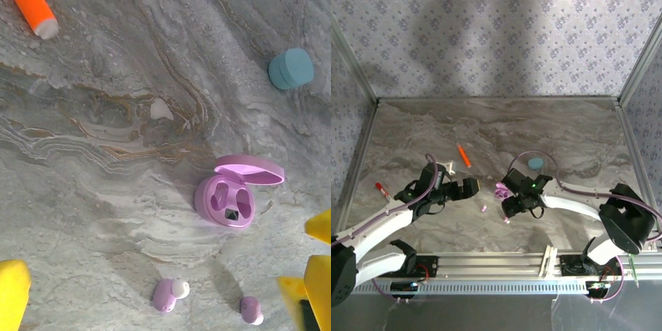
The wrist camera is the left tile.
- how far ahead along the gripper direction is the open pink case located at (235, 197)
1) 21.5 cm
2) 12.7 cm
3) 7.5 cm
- 2
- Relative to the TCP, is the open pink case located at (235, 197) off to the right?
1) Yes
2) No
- 1
